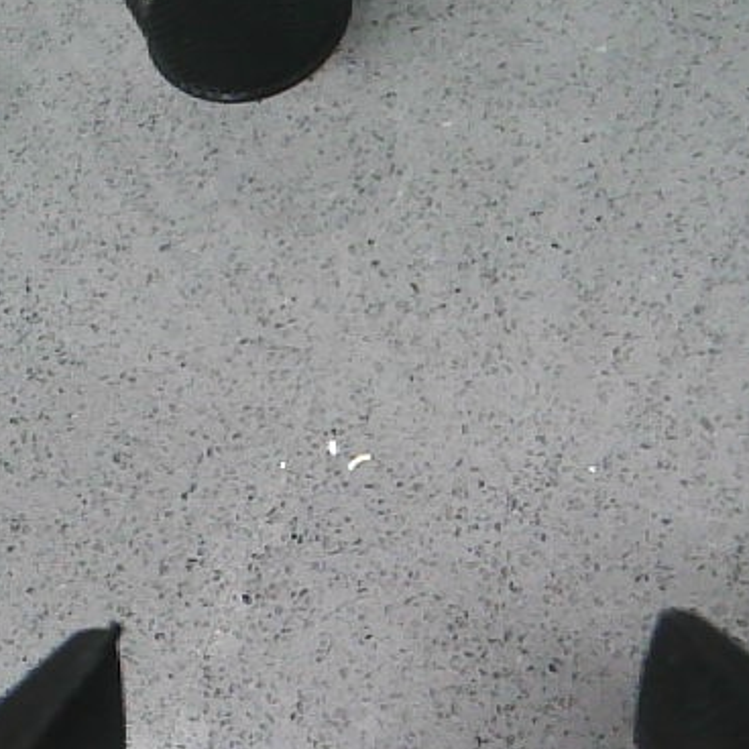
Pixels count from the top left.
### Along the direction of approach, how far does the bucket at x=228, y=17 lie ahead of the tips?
About 300 mm.

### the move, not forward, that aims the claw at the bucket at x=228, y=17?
Left 55 mm / up 81 mm.

